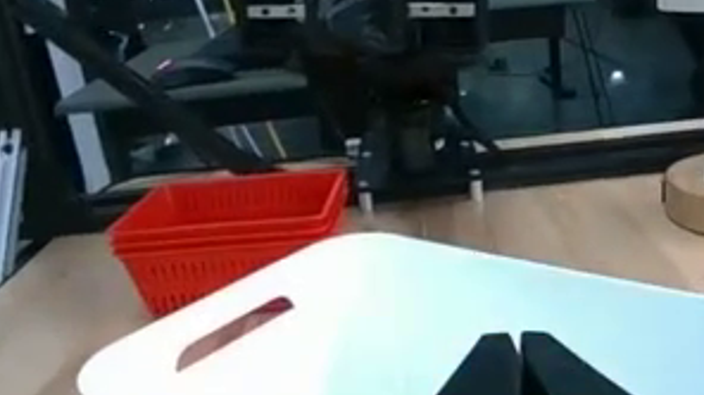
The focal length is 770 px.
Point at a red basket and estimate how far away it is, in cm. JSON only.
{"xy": [208, 229], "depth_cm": 52.3}
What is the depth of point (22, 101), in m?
0.719
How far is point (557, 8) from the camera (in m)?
1.177
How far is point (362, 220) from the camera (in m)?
0.712
